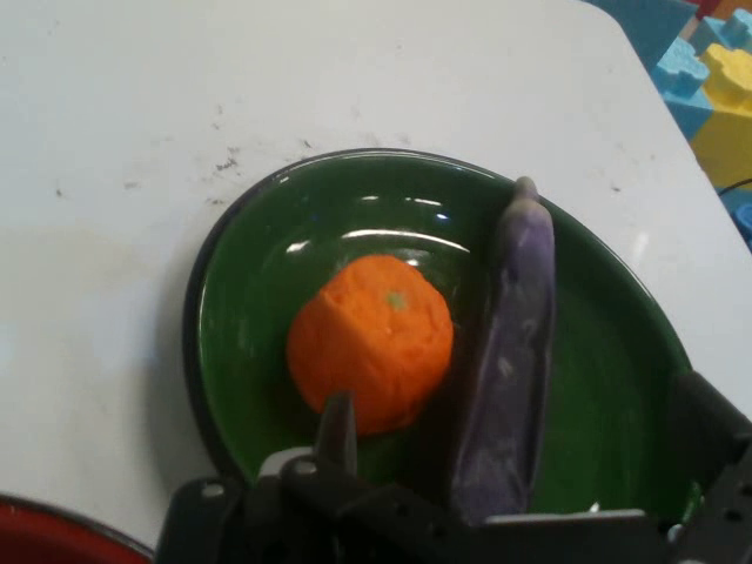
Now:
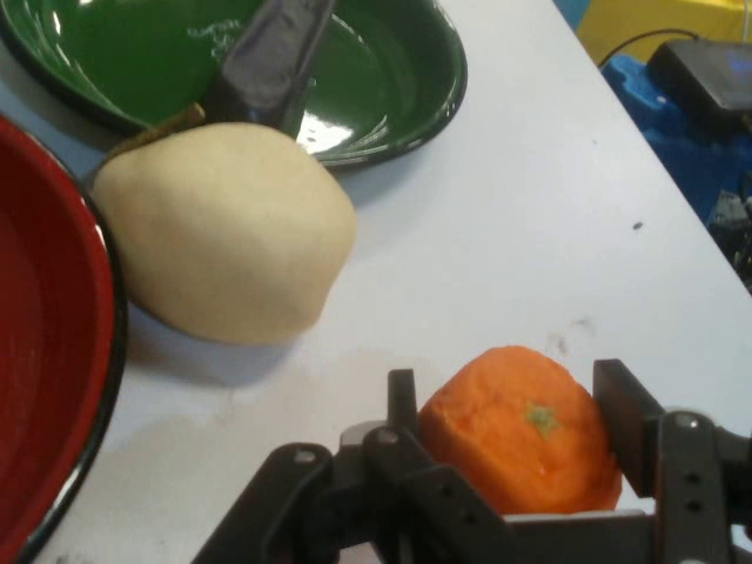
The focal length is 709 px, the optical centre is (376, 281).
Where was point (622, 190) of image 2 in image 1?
out of view
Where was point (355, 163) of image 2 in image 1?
out of view
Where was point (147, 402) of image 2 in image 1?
out of view
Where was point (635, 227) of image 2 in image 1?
out of view
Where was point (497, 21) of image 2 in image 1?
[695, 284]
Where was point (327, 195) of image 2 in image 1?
out of view
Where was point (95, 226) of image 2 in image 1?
out of view
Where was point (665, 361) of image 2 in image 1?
out of view
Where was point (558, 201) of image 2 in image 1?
out of view
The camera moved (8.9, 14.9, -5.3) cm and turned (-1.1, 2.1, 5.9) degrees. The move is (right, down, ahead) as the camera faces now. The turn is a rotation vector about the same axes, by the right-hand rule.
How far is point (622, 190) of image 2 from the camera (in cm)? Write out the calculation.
Same point in image 1: out of view, so can't triangulate
Depth by eye ≈ 39.5 cm
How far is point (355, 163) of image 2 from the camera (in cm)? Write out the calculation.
Same point in image 1: out of view, so can't triangulate
Depth by eye ≈ 29.7 cm
